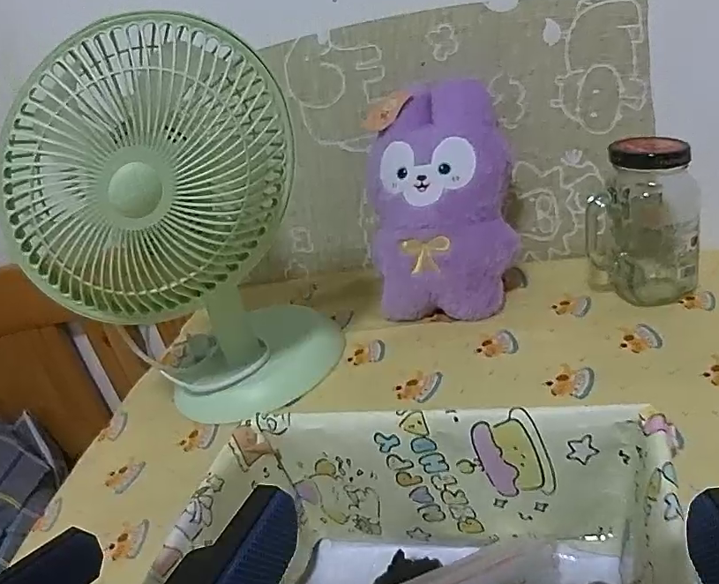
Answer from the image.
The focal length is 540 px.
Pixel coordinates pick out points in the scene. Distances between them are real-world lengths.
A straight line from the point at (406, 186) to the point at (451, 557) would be 12.8 inches long.
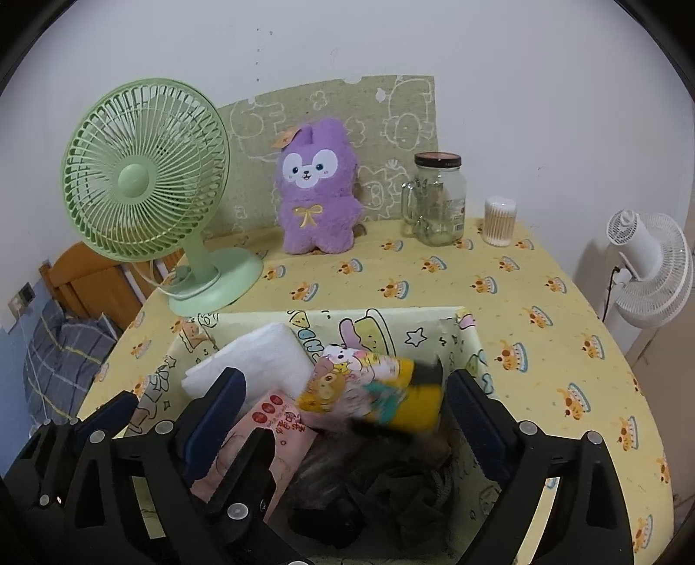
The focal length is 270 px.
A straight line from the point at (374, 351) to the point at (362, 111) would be 16.1 inches long.
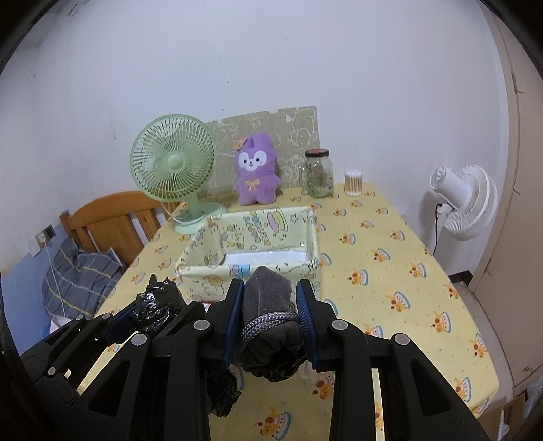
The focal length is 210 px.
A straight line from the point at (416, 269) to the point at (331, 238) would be 7.5 inches long.
